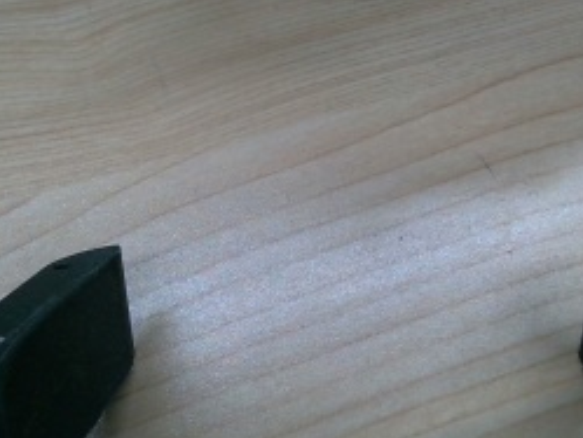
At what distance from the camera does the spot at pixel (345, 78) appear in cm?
13.5 centimeters
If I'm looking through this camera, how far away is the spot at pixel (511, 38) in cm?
14.0 centimeters
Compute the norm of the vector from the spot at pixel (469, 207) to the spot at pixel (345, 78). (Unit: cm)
4.7 centimeters
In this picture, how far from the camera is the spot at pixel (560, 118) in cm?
12.7 centimeters
